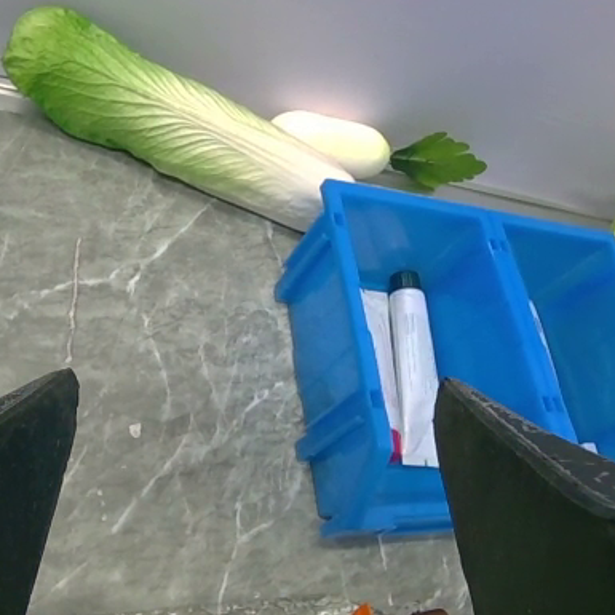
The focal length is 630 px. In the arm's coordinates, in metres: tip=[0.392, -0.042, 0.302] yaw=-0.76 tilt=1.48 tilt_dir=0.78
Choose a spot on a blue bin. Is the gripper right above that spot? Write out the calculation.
Blue bin: pixel (484, 262)
Going straight down, the gripper lands at: (84, 592)
Offset right in the picture ≈ 0.252 m
Offset up in the picture ≈ 0.248 m
Picture right, in the arm's axes = (cos(yaw), sin(yaw)) = (cos(-0.76), sin(-0.76)) = (0.725, -0.689)
Picture up, in the arm's axes = (-sin(yaw), cos(yaw)) = (0.689, 0.725)
Move = offset right · picture right + offset up · picture up = 0.252 · (0.725, -0.689) + 0.248 · (0.689, 0.725) = (0.354, 0.006) m
Target = tip + move = (0.392, -0.042) + (0.354, 0.006) = (0.746, -0.036) m
Length of the move = √(0.354² + 0.006²) = 0.354 m
Lined up (within 0.02 m)? 0.354 ≥ 0.02, so no
